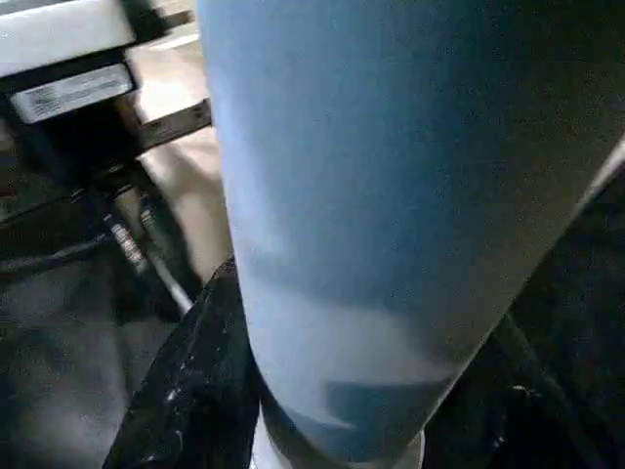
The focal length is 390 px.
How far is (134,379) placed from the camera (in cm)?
16.4

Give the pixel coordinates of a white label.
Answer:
(69, 93)

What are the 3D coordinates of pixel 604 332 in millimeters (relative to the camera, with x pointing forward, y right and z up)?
(193, 146, -49)

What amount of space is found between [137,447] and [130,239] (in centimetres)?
12.3

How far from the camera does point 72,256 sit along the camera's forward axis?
0.20 m

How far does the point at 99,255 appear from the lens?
0.21m

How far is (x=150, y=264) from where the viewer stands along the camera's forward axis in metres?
0.16

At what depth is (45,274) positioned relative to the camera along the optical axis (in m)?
0.20

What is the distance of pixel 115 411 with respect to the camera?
15.5 centimetres

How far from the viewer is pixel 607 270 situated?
0.720 feet

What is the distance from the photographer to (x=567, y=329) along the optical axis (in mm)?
193

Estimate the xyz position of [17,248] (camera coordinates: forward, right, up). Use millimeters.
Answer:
(208, -162, -7)
